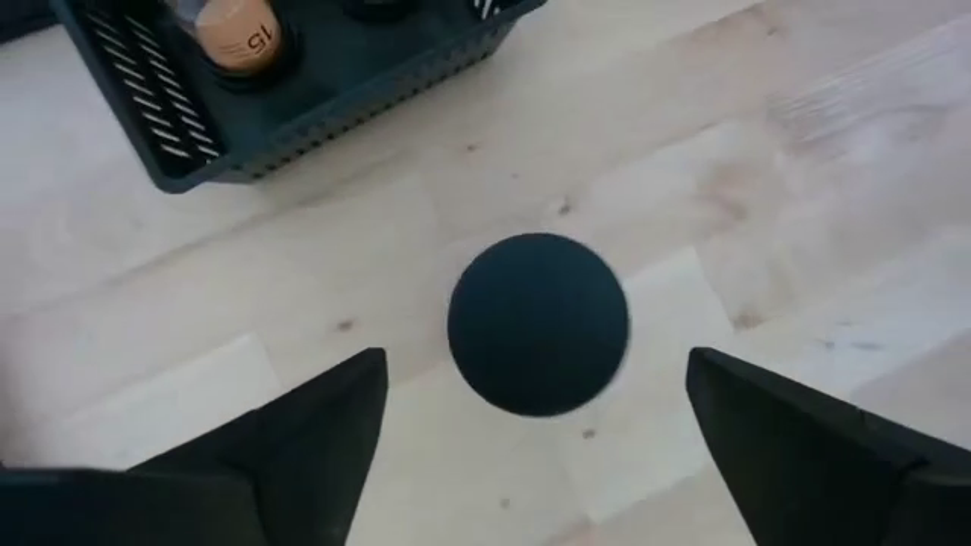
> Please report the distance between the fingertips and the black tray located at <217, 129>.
19 cm.
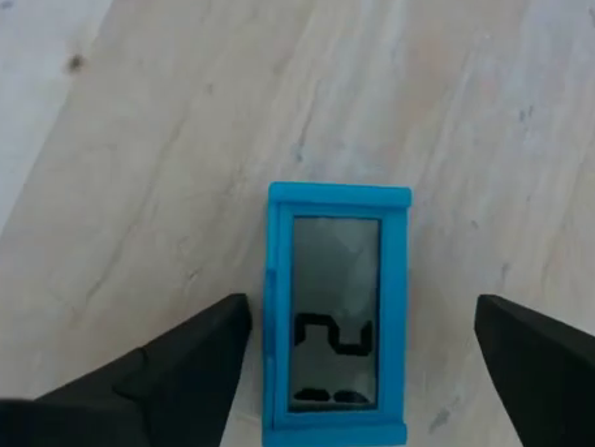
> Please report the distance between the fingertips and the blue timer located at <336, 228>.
3 cm.
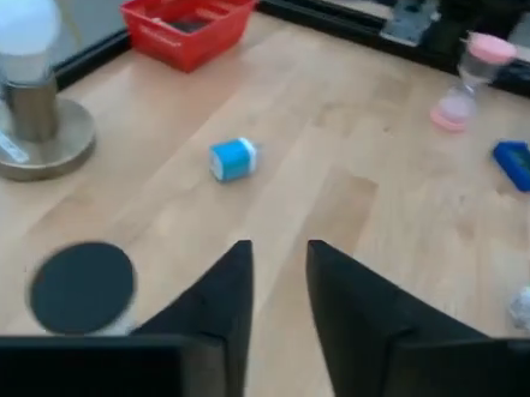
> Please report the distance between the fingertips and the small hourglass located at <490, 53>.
40 cm.
